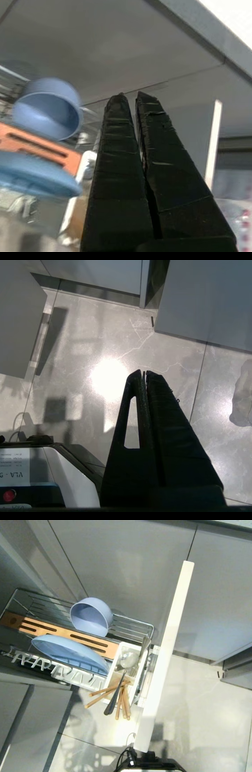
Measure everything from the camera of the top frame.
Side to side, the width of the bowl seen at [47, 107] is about 101 mm.
